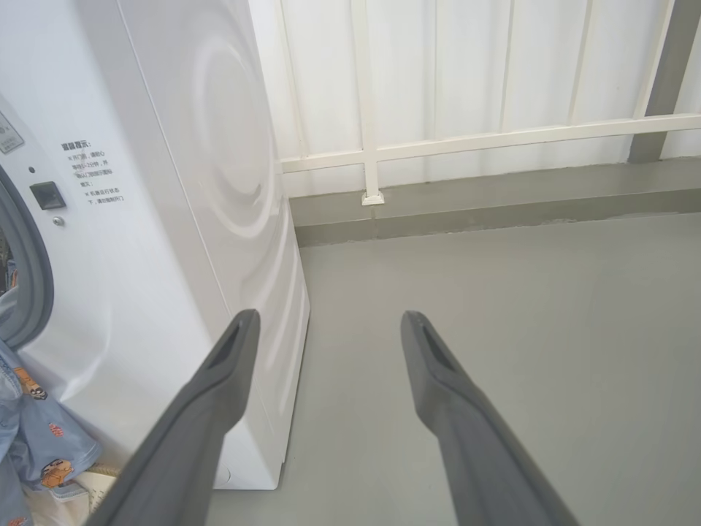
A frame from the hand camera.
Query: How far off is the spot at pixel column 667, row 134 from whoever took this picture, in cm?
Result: Around 125.6 cm.
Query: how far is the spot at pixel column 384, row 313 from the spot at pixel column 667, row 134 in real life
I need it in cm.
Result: Looks like 117.8 cm.
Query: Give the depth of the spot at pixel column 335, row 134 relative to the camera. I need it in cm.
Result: About 120.1 cm.
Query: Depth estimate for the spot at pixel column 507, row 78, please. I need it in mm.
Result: About 1112 mm from the camera.
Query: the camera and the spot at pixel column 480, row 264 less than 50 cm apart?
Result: No
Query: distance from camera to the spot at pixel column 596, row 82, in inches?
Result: About 44.3 in from the camera.
